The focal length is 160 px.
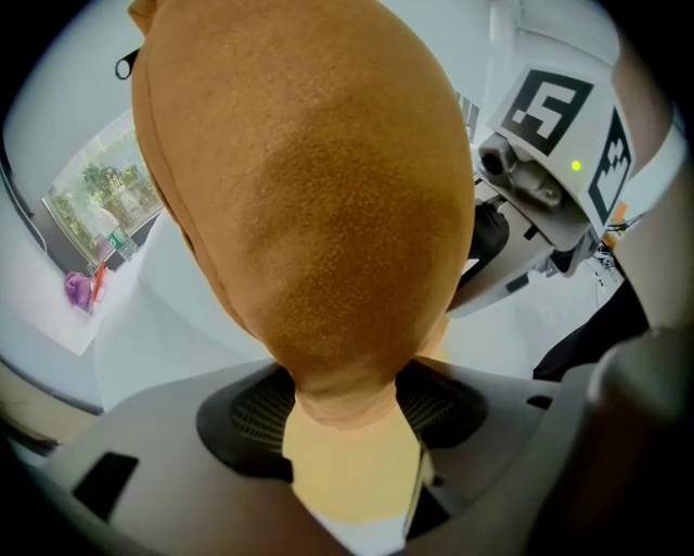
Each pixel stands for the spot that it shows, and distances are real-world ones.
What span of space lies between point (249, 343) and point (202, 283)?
127 mm

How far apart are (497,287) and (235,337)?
1.101 feet

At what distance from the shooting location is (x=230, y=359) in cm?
23.0

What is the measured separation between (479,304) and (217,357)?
1.152 ft

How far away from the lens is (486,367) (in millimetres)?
234

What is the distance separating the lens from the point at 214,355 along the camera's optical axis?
21.3 centimetres

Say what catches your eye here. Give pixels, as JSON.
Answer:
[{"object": "cushion", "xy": [315, 194]}]

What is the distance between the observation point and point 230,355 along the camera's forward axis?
232 millimetres

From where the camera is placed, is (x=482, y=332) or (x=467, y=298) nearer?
(x=467, y=298)

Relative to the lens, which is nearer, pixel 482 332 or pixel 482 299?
pixel 482 299

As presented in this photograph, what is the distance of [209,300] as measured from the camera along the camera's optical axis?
0.688 ft

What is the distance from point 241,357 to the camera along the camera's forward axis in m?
0.245

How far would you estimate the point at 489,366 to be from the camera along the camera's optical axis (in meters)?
0.231

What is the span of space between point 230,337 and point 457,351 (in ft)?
1.377

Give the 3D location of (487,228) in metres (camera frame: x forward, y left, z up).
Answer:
(0.110, -0.118, 0.041)

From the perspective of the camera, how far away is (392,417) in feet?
0.693

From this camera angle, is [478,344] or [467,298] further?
[478,344]

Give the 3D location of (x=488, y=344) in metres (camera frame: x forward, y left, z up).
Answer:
(0.249, -0.277, -0.133)
